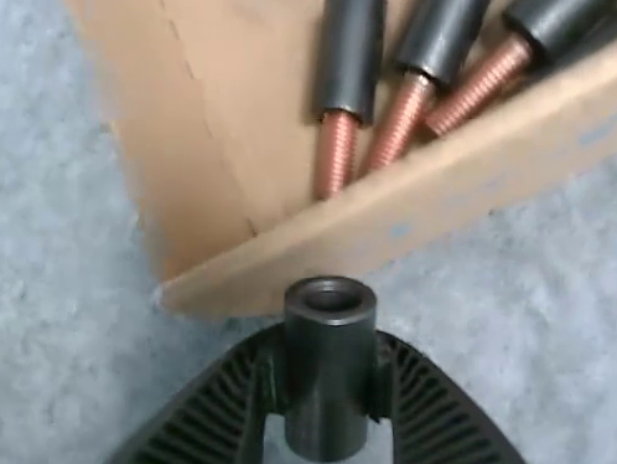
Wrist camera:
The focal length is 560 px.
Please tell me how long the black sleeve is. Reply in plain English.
Along its longest axis, the black sleeve measures 0.039 m.
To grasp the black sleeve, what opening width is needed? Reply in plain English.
The true width of the black sleeve is 0.020 m.
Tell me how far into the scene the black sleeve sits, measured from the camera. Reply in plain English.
From the viewpoint of this photo, the black sleeve is 0.108 m away.
